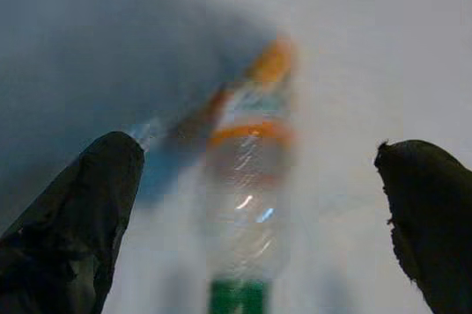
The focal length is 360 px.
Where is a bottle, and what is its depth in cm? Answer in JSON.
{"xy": [247, 167], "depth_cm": 20.9}
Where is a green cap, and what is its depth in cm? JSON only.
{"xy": [239, 300], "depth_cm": 17.0}
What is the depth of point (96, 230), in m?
0.070
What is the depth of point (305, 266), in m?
0.205
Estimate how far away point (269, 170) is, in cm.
22.1
